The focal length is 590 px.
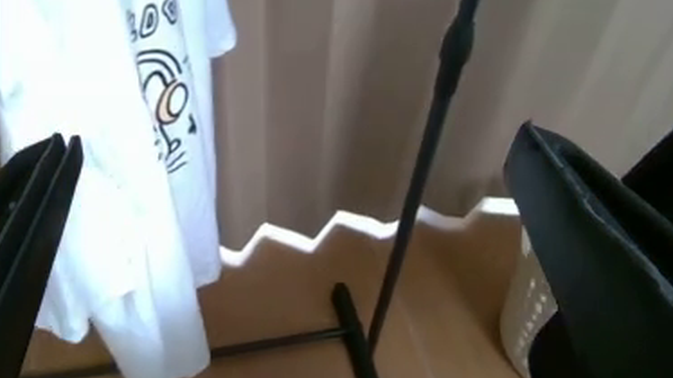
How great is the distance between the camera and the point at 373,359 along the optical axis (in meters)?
1.299

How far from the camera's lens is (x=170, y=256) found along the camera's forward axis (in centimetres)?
70.4

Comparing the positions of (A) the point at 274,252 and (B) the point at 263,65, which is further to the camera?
(A) the point at 274,252

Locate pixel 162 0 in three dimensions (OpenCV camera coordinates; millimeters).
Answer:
(-183, -199, 598)

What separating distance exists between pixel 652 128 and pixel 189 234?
1.283 metres

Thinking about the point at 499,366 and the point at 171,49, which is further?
the point at 499,366

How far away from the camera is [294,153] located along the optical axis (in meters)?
1.313

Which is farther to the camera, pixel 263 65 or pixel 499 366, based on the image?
pixel 499 366

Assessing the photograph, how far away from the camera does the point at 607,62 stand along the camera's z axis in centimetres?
138.7

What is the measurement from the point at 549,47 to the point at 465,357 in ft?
2.285

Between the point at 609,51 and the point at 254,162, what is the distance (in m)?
0.808

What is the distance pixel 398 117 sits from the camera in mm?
1322

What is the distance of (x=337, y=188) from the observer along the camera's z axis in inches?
56.96

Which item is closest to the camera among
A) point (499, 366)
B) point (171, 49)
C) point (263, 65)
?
point (171, 49)

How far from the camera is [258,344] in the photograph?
130.7cm

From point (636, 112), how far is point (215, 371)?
1.192 metres

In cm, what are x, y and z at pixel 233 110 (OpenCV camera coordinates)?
(-20.5, -15.4, 113.9)

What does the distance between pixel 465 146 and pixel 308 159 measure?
394mm

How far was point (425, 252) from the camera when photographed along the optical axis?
5.154 feet

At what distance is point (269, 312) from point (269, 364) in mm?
130

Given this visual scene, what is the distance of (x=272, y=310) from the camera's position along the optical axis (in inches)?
54.58

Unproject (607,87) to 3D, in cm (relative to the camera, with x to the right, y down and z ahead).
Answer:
(61.5, -23.5, 144.9)

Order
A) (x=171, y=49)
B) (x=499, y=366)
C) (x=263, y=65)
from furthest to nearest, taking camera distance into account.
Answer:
(x=499, y=366), (x=263, y=65), (x=171, y=49)
